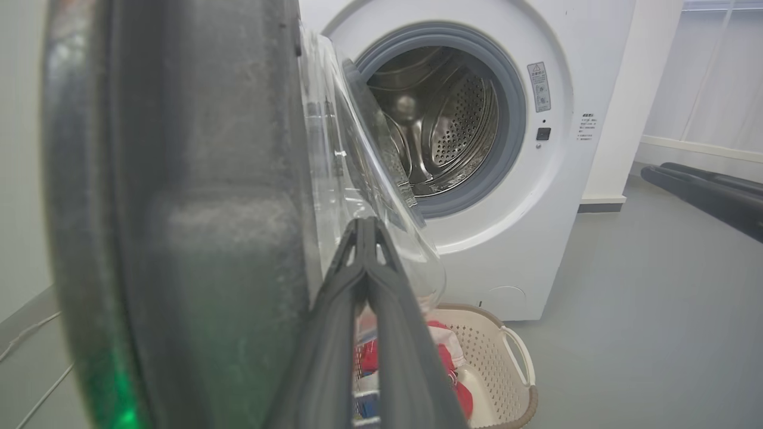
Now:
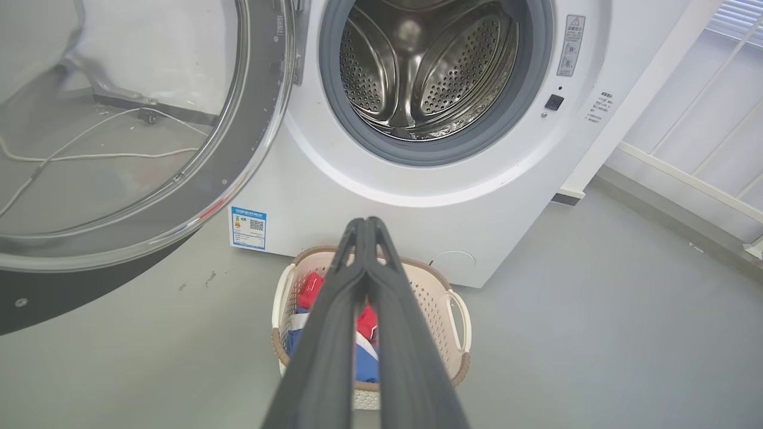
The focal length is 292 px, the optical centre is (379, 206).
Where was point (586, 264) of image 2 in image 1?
[648, 269]
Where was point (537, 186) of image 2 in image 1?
[556, 208]
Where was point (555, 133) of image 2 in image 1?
[554, 158]
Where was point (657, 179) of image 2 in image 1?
[700, 161]
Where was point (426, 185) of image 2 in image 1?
[452, 231]
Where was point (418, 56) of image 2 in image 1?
[419, 121]
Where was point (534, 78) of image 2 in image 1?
[518, 119]
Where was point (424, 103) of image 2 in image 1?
[435, 157]
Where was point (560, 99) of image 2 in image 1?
[548, 129]
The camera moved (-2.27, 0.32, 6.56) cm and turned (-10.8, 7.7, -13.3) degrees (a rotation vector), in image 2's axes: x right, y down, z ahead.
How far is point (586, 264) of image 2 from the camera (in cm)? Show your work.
Same point in image 1: (648, 269)
Lens distortion: too large to triangulate
Depth by eye ≈ 99.1 cm
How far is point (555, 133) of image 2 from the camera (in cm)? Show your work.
Same point in image 1: (554, 158)
Lens distortion: small
Corrected for the turn = (554, 158) rotated by (10.8, -7.7, 13.3) degrees = (522, 142)
Shift in x = 522 − 555 = -33 px
Pixels from centre = 522 − 379 = 143 px
Depth = (focal length × move right − pixels from centre × move ahead) / shift = (292 × (-2.27) − 143 × 6.56) / (-33) = (-662.84 − 938.08) / (-33) = -1600.92 / (-33) = 48.5 cm
